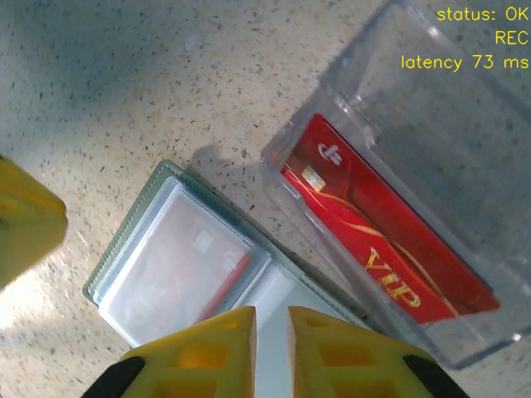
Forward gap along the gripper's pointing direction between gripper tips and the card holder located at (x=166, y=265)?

That'd be 76 millimetres.

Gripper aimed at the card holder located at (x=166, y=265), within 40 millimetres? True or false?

false

